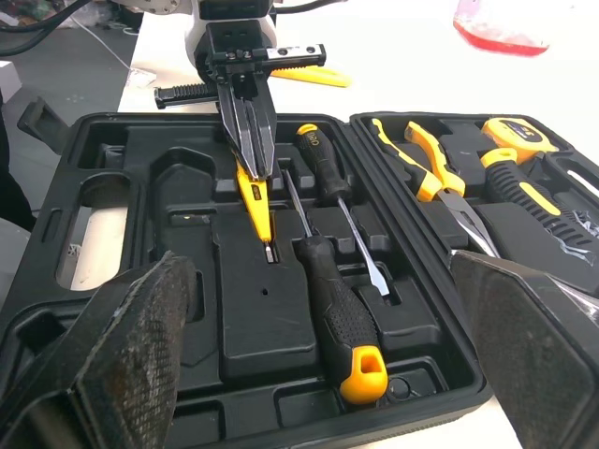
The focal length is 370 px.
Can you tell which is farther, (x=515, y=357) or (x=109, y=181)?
(x=109, y=181)

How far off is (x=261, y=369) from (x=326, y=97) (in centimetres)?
31.2

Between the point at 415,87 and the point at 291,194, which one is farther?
the point at 415,87

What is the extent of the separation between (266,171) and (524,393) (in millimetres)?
186

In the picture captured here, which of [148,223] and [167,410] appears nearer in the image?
[167,410]

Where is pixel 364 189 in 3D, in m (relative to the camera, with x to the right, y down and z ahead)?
(0.042, -0.023, 0.237)

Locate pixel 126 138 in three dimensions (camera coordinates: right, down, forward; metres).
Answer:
(-0.123, -0.061, 0.261)

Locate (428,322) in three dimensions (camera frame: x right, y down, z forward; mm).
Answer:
(60, 46, 171)

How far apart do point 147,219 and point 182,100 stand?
10.8cm

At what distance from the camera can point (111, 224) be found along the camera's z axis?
0.700 ft

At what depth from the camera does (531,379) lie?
6.6 centimetres

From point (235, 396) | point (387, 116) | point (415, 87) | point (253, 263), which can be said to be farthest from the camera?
point (415, 87)

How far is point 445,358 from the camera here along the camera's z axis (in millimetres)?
164

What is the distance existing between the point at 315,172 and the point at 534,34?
0.579 m

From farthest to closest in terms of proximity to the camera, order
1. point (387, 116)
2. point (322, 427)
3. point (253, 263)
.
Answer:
point (387, 116) > point (253, 263) > point (322, 427)

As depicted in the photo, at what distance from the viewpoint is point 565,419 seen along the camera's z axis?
0.190 feet

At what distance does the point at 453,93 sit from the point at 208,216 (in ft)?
1.187

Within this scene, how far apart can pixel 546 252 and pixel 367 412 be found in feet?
0.491

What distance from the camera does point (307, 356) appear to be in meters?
0.156

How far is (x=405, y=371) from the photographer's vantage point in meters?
0.164

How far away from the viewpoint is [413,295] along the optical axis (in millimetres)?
181

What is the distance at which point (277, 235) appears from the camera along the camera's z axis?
0.203 meters

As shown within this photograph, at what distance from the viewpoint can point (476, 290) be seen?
0.285 ft
